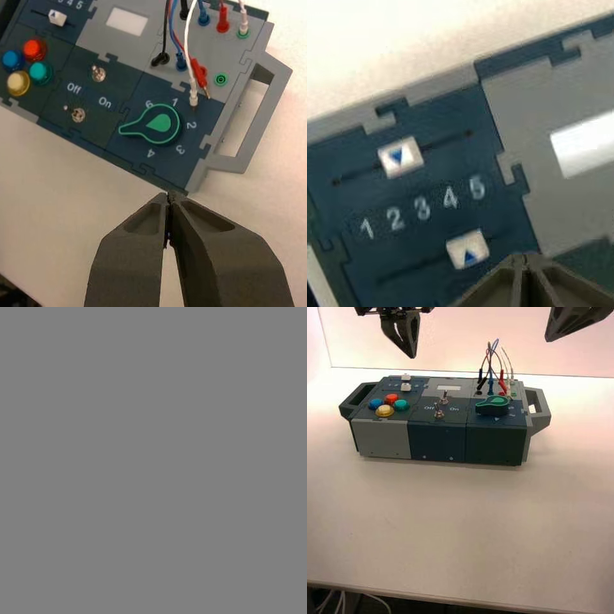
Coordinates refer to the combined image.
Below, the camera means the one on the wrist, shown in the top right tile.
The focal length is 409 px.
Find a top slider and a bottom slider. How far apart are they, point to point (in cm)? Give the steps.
Top slider: at (401, 157), depth: about 19.0 cm
Bottom slider: at (467, 249), depth: about 20.1 cm
Difference in the image plane: about 5.4 cm
Depth difference = 20.1 - 19.0 = 1.1 cm
Distance = sqrt(difference in the image plane^2 + depth difference^2) = sqrt(5.4^2 + 1.1^2) = 5.5 cm
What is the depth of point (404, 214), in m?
0.208
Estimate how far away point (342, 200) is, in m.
0.204
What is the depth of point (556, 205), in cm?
21.6
